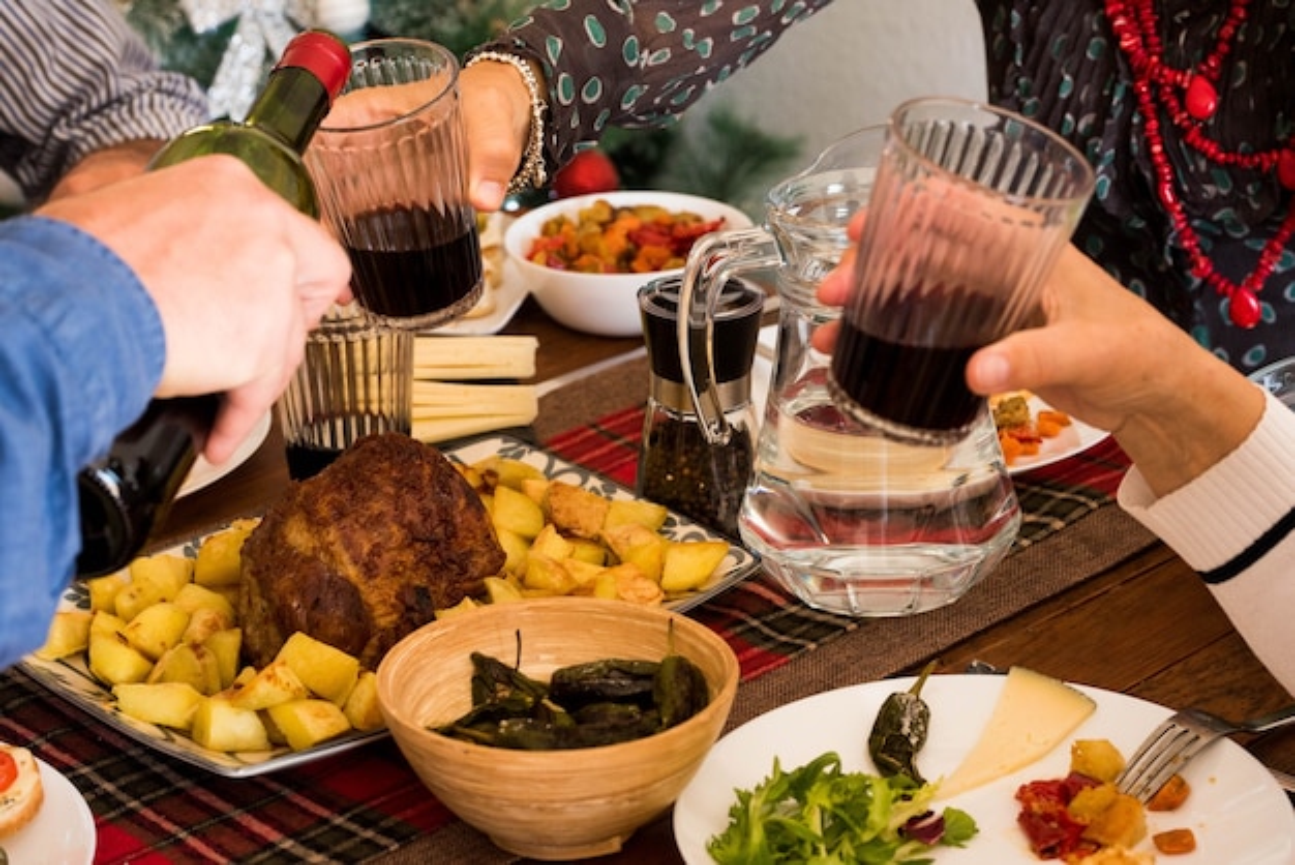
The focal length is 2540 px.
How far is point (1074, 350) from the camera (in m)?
1.17
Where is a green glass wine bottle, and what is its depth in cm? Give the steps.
Location: (189, 421)
Opposite edges: (98, 574), (317, 32)
Apparent size = sqrt((317 - 98)^2 + (574 - 32)^2) = 585 px
True size: about 24.6 cm
Distance = focal length * true size / apparent size = 2540 * 24.6 / 585 = 106.8 cm
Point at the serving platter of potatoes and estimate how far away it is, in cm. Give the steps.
Location: (315, 685)
Opposite edges: (54, 692), (718, 537)
Apparent size = sqrt((718 - 54)^2 + (692 - 537)^2) = 682 px
True size: about 35.9 cm
Distance = focal length * true size / apparent size = 2540 * 35.9 / 682 = 133.7 cm
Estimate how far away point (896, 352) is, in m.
1.10
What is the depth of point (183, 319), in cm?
100.9
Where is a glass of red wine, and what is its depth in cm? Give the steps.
Location: (950, 259)
Opposite edges: (884, 433), (1008, 114)
Apparent size = sqrt((1008 - 884)^2 + (433 - 114)^2) = 342 px
True size: about 14.7 cm
Distance = focal length * true size / apparent size = 2540 * 14.7 / 342 = 109.2 cm
